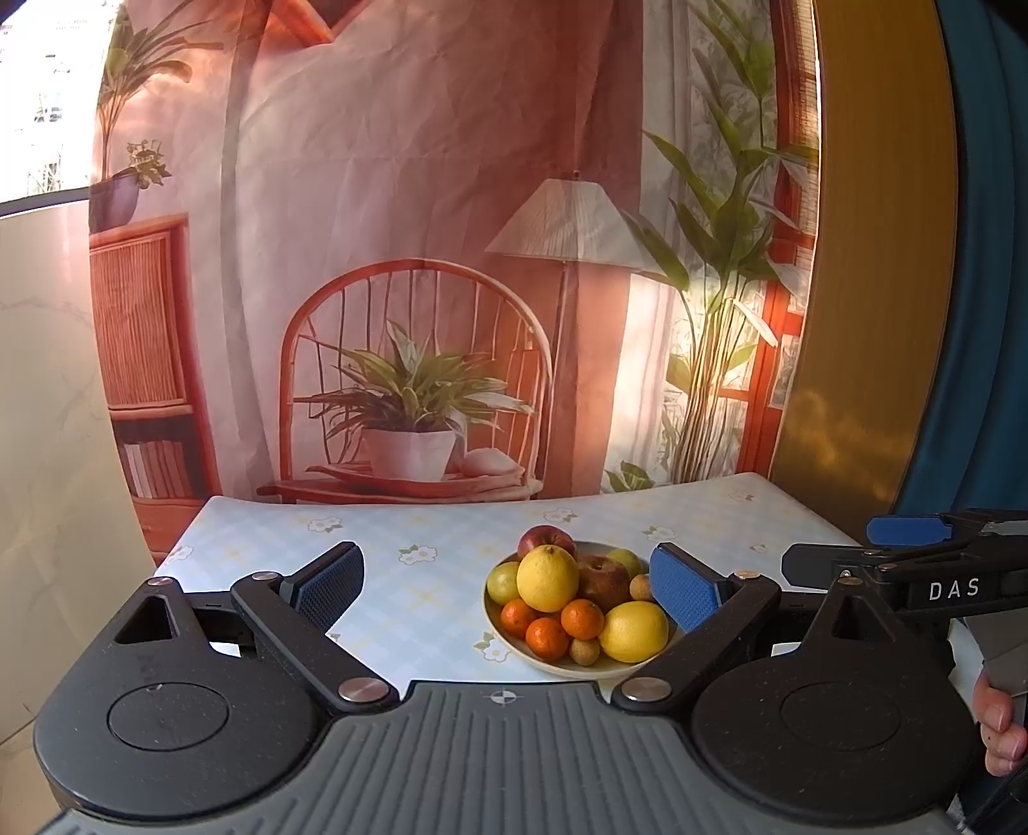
Determine the physical width of the yellow-green fruit @ (547,572).
[1] 3.0 in
[2] 2.1 in
-> [2]
